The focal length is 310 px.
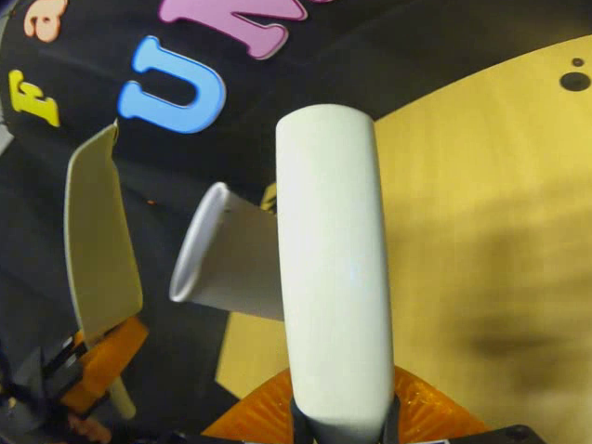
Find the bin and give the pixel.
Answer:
(225,258)

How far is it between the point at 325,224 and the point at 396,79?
0.643 metres

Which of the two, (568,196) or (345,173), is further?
(568,196)

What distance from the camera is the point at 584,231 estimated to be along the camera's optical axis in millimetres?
209

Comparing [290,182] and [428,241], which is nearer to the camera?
[290,182]

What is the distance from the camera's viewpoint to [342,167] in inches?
3.64

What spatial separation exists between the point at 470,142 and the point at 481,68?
0.252 metres

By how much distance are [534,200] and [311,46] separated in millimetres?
549

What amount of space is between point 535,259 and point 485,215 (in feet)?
0.348

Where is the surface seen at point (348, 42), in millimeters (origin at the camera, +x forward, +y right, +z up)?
(516, 92, 433)

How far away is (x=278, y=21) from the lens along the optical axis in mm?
497

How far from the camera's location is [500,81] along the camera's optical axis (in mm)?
403

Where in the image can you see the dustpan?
(99, 235)

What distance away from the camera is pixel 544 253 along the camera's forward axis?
9.68 inches

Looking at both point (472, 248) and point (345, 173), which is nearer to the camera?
point (345, 173)

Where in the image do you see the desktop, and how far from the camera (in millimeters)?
[576,253], 209 millimeters

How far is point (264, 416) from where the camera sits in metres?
0.083

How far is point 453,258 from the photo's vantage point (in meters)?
0.354

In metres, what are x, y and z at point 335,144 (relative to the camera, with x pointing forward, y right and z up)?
(0.094, 0.012, 0.029)

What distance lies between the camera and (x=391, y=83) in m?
0.587
